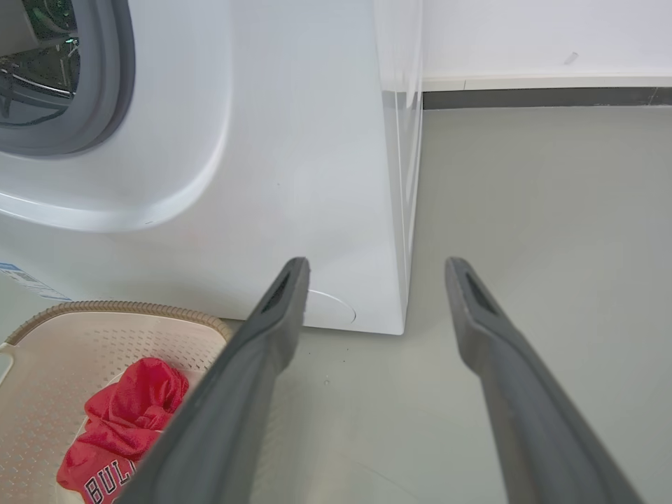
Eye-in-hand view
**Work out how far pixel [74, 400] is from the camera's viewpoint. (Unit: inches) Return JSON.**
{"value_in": 18.9}

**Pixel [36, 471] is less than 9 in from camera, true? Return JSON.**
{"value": false}

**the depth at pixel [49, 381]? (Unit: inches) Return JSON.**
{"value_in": 17.8}

